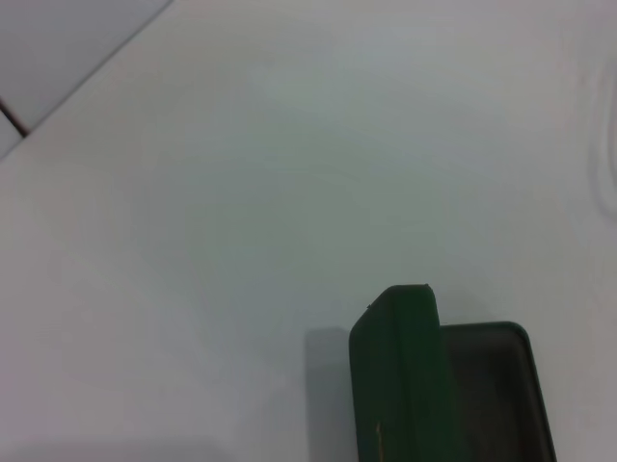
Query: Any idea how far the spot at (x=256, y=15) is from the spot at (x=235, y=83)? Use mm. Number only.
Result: 51
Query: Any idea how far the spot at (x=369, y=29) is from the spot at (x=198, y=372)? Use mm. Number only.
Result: 223
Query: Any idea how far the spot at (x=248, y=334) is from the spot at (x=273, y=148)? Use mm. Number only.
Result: 105
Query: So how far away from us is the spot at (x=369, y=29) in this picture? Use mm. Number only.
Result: 355
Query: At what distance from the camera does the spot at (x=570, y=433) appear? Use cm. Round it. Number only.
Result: 26
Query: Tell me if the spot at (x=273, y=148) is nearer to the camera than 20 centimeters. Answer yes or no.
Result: no
